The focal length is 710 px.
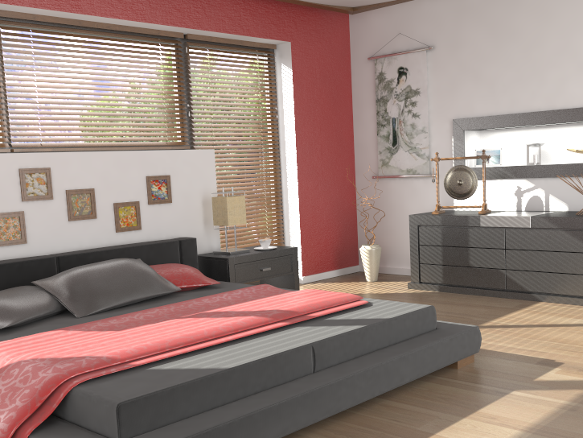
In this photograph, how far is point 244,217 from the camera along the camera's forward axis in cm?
531

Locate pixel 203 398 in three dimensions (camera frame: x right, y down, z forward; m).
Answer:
(-0.31, 0.64, 2.51)

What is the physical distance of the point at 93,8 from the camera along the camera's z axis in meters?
4.87

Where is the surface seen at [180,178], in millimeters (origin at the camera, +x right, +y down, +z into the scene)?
(-812, -295, 5270)

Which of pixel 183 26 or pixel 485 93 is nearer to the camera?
pixel 183 26

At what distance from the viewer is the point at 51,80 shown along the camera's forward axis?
486 centimetres

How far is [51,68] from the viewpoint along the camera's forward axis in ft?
16.0

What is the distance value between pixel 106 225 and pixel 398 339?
235cm

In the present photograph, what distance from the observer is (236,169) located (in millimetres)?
5999

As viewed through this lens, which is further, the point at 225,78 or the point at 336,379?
the point at 225,78

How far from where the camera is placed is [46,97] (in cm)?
482

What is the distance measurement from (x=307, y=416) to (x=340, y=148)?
4280 mm

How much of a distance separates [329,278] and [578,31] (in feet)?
9.53

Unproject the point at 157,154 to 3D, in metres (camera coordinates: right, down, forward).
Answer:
(-0.95, -0.46, 5.12)

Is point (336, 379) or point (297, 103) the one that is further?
point (297, 103)

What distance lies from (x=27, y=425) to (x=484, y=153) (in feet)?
13.6

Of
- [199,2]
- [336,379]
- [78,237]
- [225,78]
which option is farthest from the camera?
[225,78]

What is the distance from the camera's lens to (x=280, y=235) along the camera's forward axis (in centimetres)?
642

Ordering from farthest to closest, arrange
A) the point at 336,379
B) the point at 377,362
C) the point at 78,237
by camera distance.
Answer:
the point at 78,237 > the point at 377,362 > the point at 336,379

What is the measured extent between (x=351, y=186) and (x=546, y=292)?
2349mm

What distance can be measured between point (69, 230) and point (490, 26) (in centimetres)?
360

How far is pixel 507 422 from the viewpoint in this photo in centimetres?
275

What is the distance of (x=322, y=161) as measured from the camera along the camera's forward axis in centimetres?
652
